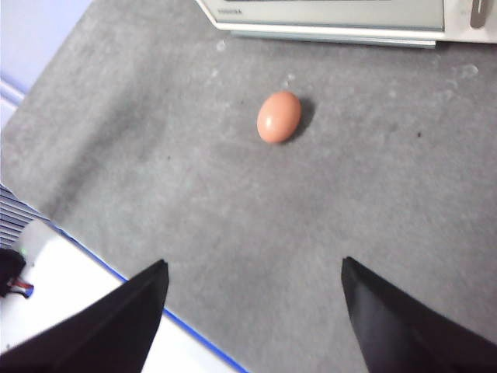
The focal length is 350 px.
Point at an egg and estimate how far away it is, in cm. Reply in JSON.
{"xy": [279, 116], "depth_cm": 36.1}
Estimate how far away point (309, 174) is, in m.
0.360
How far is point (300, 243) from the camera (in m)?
0.333
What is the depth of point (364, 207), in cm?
31.9
